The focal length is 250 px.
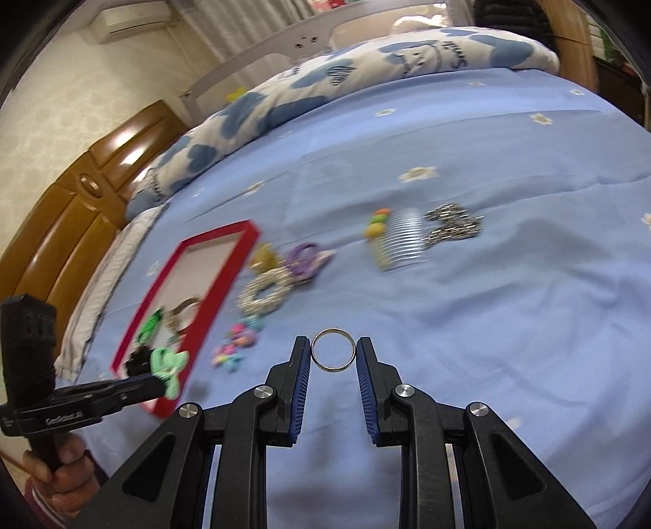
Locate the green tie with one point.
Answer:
(169, 366)

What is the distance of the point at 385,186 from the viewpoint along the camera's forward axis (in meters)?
0.301

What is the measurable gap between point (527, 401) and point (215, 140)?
1.061 m

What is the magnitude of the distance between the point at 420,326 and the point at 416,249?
8.2 centimetres

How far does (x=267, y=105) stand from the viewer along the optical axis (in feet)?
2.303

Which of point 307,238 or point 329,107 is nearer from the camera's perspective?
point 307,238

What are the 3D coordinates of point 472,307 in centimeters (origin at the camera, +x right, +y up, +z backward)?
(10.5, -2.1, -16.5)

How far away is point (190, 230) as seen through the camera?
20.53 inches

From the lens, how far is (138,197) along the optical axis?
2.789 feet

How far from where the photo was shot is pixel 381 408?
0.247ft

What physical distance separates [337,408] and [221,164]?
930 mm

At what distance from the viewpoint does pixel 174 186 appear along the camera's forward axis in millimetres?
850

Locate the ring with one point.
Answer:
(333, 355)

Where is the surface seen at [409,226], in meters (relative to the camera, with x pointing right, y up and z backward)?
(0.081, 0.055, -0.246)

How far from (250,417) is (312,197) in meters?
0.329

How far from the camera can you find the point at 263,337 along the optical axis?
0.764 ft

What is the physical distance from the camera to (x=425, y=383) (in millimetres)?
145

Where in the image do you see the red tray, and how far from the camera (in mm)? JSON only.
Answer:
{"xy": [134, 326], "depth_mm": 339}

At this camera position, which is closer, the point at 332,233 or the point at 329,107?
the point at 332,233

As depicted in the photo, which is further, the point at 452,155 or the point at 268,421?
the point at 452,155
